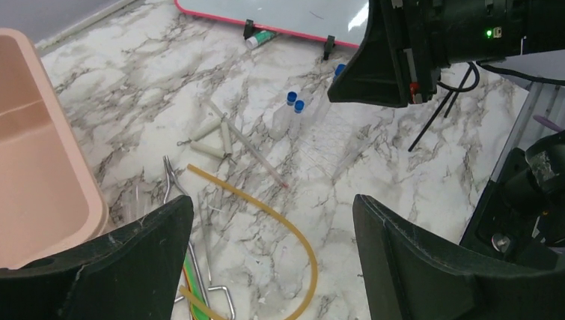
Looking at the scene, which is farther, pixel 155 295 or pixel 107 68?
pixel 107 68

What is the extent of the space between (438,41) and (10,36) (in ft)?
1.454

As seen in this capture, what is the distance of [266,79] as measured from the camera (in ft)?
1.873

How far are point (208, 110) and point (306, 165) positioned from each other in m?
0.182

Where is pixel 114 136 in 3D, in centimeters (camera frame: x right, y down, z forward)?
(-25.0, -3.6, 48.5)

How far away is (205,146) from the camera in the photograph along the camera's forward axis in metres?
0.483

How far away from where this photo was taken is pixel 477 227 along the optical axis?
46.8 cm

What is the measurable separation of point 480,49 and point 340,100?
125 mm

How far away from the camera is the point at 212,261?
0.412m

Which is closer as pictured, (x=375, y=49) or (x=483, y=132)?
(x=375, y=49)

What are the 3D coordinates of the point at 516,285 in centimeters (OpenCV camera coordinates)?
(3.4, 1.8, 4.5)

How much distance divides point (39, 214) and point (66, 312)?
17.60 inches

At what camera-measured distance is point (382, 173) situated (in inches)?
19.78

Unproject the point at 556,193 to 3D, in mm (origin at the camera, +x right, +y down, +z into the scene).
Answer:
(343, 42, 393)

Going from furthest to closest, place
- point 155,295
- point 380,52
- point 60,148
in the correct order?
1. point 60,148
2. point 380,52
3. point 155,295

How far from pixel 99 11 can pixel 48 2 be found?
82 mm

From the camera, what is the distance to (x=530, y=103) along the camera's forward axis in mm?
614

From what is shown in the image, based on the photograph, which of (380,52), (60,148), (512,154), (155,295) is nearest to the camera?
(155,295)

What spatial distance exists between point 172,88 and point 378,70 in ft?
1.247

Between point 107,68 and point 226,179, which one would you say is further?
point 107,68

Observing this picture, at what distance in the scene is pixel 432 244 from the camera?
0.086 m

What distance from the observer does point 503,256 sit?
0.447m

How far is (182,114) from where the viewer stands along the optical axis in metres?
0.517
